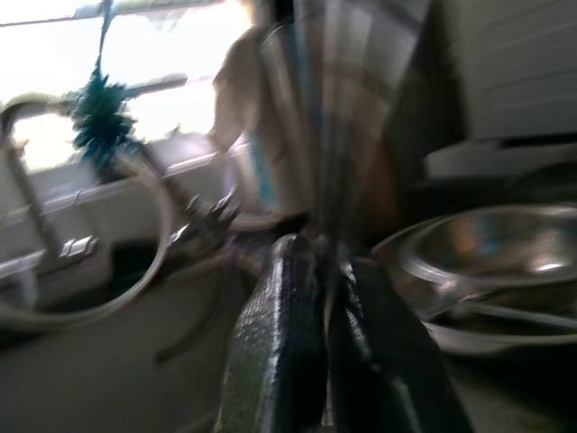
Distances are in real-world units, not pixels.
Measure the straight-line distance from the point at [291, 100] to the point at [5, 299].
0.394 m
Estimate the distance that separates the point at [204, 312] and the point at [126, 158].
0.248 m
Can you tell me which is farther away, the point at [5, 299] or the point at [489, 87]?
The point at [489, 87]
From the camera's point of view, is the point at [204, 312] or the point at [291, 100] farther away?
The point at [204, 312]
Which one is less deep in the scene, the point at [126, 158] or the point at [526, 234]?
The point at [526, 234]
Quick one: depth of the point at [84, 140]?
0.326 m
